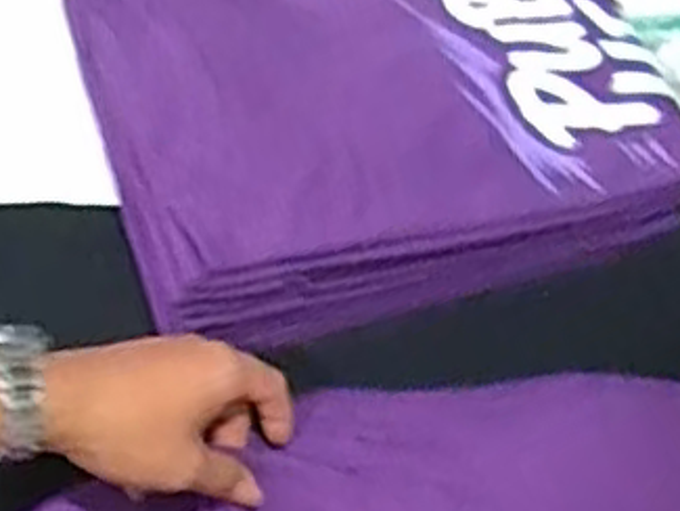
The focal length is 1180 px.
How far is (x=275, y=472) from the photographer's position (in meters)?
0.630

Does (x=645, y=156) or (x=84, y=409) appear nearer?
(x=84, y=409)

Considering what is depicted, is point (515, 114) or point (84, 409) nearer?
point (84, 409)

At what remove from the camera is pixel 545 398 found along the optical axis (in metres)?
0.655

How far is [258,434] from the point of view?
2.070 ft

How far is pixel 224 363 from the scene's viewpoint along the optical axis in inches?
22.37

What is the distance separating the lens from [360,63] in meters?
0.695

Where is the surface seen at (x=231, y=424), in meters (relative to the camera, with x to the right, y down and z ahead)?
(-0.058, 0.089, 0.626)

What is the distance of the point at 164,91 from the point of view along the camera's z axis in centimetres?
68.6

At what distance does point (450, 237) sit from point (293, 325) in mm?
101

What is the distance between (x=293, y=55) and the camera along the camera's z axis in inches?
27.17

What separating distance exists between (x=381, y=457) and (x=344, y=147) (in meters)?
0.171

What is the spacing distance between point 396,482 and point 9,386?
230 mm

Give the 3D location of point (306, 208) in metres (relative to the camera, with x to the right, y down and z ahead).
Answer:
(-0.018, -0.025, 0.639)

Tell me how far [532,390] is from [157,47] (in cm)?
29.2

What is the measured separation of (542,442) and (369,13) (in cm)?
27.3

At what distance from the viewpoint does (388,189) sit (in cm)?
64.7

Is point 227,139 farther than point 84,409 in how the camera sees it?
Yes

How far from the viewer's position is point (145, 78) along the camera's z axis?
68.9 centimetres

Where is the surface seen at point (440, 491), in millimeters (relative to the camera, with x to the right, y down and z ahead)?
(53, 125, 639)

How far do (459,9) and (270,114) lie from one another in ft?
0.457
